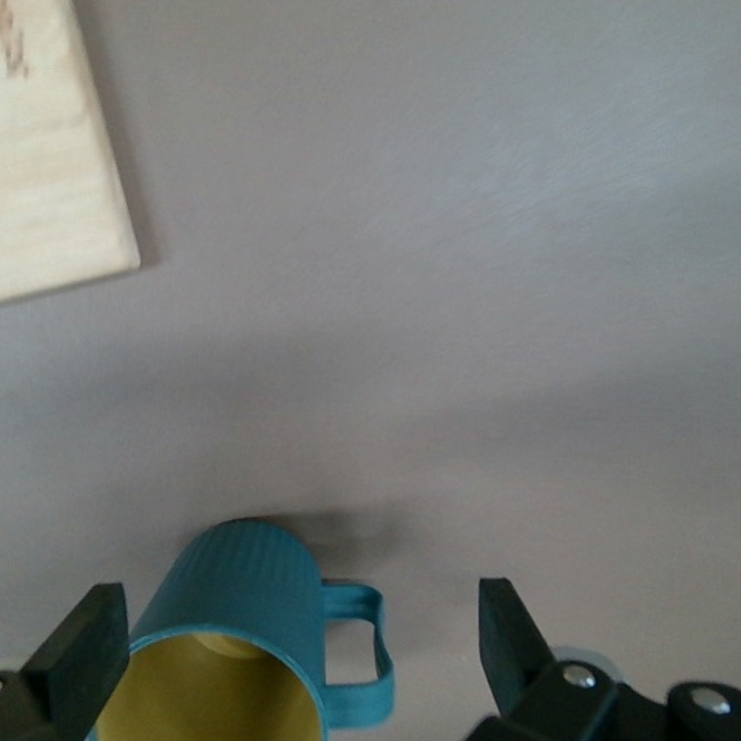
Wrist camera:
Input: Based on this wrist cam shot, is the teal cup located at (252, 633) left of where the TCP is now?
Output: yes
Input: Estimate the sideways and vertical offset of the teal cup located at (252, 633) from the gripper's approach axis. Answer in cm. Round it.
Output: 2 centimetres left / 3 centimetres down
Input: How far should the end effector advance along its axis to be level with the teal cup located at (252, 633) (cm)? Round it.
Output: 4 centimetres
